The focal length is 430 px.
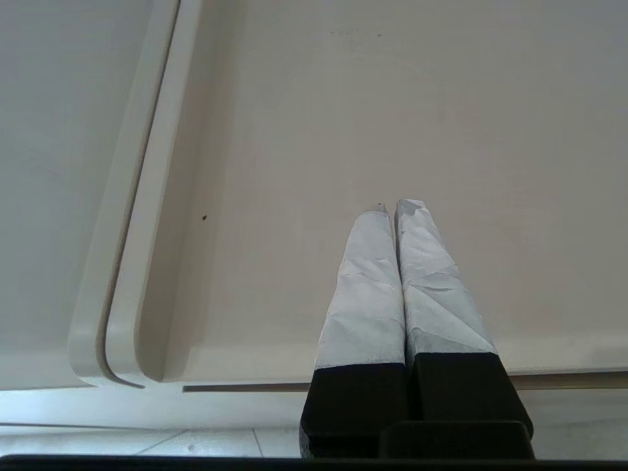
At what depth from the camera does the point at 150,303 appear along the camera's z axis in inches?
10.35

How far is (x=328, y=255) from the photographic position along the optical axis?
0.908 ft

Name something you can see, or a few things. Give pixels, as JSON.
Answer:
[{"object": "raised lip", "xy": [134, 230]}]

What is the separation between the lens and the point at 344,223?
28.4cm

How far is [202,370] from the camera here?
0.263 meters
